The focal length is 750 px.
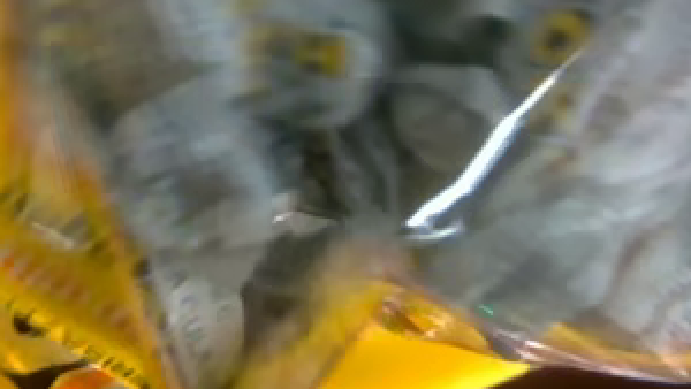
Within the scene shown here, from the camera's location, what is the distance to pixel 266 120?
0.087 metres

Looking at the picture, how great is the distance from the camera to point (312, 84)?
0.088 metres

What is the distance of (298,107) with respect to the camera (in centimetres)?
8.8

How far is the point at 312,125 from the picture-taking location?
89 mm
